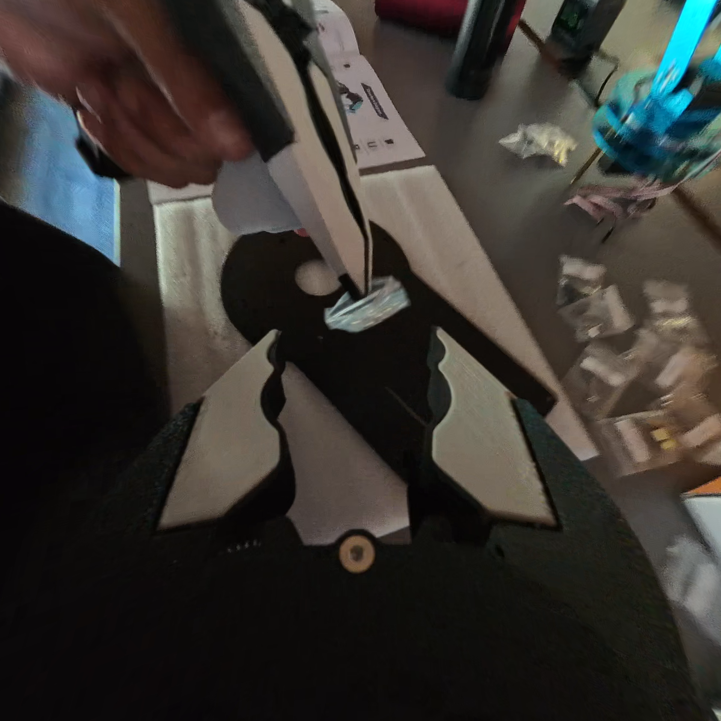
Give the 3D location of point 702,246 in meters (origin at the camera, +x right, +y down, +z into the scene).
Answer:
(0.358, -0.119, 0.317)

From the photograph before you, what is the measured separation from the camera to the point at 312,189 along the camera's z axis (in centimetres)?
11.2

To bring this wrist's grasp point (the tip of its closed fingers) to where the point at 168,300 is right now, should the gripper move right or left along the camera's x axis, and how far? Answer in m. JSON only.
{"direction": "left", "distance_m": 0.152}

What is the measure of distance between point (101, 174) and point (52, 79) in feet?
0.140

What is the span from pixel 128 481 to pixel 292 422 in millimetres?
144

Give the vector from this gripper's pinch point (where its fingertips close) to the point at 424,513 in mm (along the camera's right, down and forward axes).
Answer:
(42, 113, 42)

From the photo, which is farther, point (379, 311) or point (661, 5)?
point (661, 5)

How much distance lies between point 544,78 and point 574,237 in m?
0.295

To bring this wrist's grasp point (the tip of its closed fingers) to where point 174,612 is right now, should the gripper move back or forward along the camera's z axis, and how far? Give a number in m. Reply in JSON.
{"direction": "back", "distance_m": 0.107}

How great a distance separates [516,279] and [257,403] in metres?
0.273

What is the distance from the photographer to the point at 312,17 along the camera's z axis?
0.132m

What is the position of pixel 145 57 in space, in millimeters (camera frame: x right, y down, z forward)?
(-73, -103, 102)

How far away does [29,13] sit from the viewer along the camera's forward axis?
111 mm

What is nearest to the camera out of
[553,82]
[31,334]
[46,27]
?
[46,27]

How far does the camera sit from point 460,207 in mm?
311

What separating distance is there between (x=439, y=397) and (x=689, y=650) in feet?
0.811

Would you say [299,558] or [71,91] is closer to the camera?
[299,558]

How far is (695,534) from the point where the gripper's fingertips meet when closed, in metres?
0.271

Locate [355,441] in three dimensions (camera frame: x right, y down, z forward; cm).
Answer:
(-0.3, 5.6, 20.9)

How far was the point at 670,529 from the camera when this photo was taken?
0.206 metres

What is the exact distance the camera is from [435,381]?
0.106 meters

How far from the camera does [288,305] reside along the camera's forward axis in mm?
244

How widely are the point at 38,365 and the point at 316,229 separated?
16.4 centimetres

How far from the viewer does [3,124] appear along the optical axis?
1.803 metres

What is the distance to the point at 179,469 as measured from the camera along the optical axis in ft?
0.231

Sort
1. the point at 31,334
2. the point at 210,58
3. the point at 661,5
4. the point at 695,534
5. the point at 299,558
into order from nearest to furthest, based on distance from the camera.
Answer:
the point at 299,558
the point at 210,58
the point at 31,334
the point at 695,534
the point at 661,5

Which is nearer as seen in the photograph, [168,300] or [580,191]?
[168,300]
